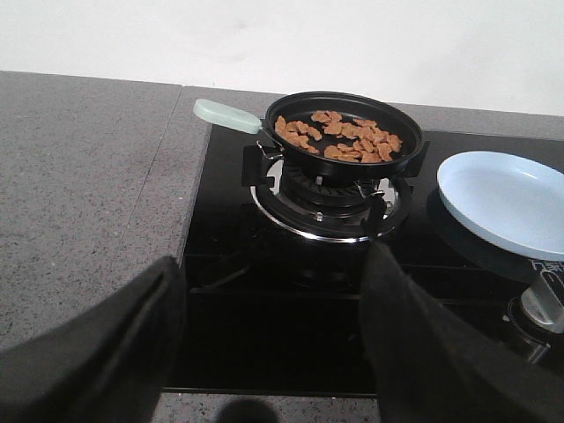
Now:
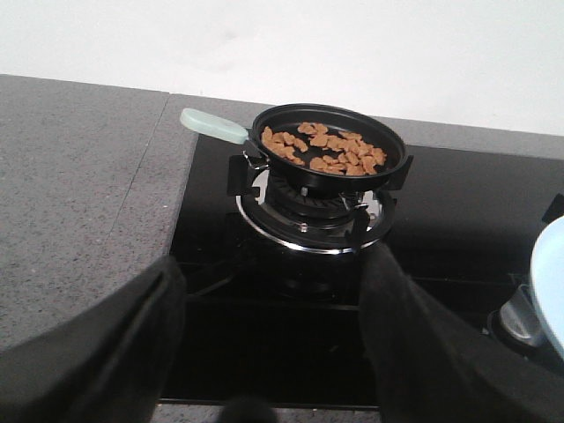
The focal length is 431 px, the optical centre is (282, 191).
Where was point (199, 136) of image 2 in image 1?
[213, 126]
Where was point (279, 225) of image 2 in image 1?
[295, 214]
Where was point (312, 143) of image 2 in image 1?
[326, 131]
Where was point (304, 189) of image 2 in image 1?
[319, 177]
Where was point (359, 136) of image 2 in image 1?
[374, 123]
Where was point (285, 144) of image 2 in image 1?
[299, 133]
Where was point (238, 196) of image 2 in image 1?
[252, 187]
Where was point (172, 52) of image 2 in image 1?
[183, 44]
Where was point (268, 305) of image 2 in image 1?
[284, 294]
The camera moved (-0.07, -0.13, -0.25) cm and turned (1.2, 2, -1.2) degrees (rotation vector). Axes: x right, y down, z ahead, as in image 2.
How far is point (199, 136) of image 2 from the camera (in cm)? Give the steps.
Match in image 1: (213, 126)
Lens distortion: small
Corrected for the turn = (213, 126) rotated by (-1.2, -2, 1.2) degrees = (199, 133)
Shift in y = 133 − 136 = -3 px, too small to triangulate
Depth ≈ 59.8 cm
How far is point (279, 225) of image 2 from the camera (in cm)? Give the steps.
Match in image 1: (295, 214)
Lens distortion: small
Corrected for the turn = (295, 214) rotated by (-1.2, -2, 1.2) degrees = (279, 223)
Shift in y = 223 − 225 = -2 px, too small to triangulate
Depth ≈ 43.7 cm
